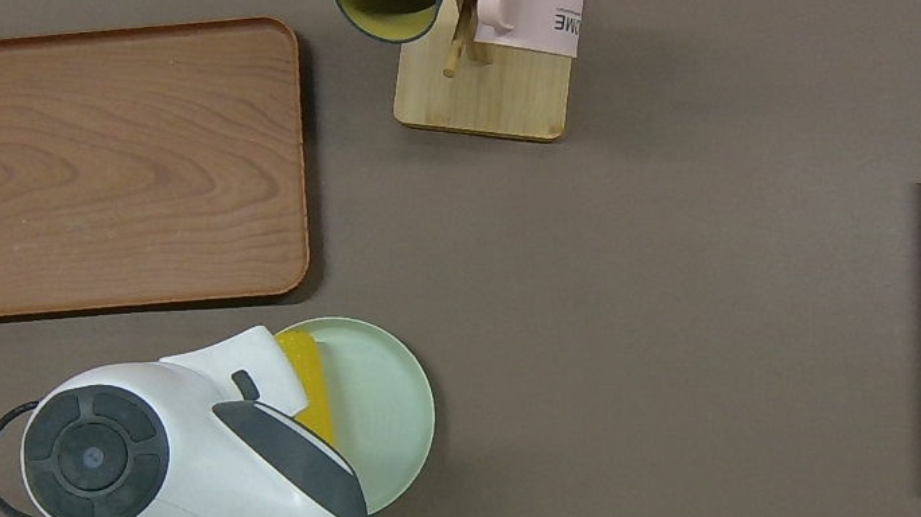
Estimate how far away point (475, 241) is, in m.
0.864
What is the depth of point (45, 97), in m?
0.871
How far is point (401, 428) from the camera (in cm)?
84.3
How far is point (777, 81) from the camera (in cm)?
87.8
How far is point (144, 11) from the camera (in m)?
0.876
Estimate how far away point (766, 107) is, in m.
0.876
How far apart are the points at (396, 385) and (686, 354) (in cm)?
26.8
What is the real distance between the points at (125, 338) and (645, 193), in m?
0.499
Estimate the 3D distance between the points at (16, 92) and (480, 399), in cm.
52.7
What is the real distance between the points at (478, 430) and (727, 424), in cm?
22.9
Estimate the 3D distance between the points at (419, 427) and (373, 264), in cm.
15.7
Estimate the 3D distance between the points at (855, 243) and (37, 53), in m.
0.794
